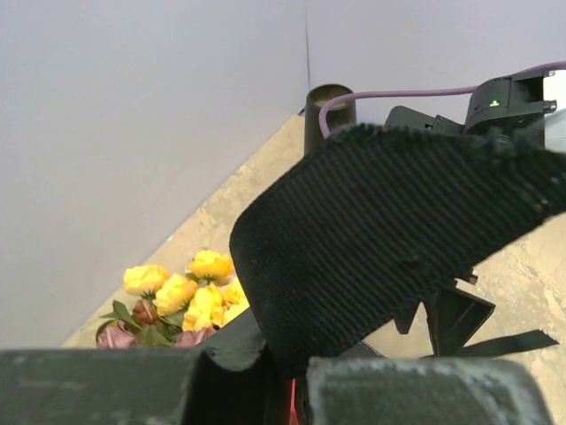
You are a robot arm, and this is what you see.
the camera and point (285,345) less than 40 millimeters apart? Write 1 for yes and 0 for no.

0

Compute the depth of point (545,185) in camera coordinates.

About 4.6 centimeters

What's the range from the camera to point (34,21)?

About 40.6 centimeters

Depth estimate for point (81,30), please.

About 44.4 centimeters

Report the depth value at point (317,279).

About 6.1 centimeters

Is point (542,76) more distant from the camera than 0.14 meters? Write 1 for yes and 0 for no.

1

